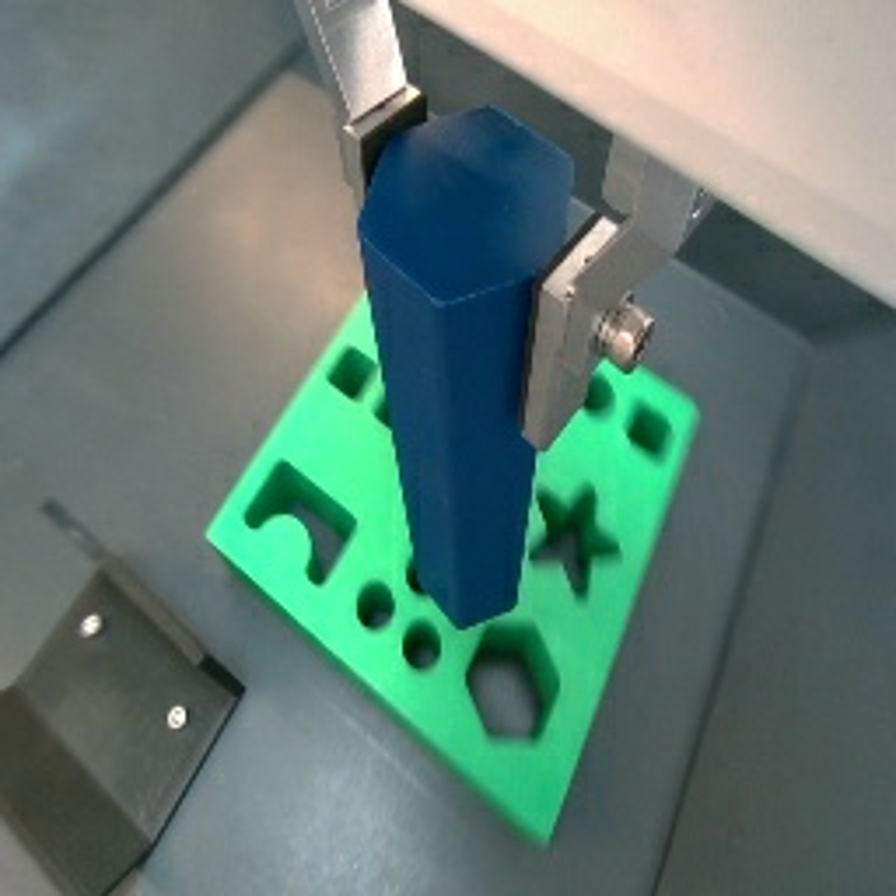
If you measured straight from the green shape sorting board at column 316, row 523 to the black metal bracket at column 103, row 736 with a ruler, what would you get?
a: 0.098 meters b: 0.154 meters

b

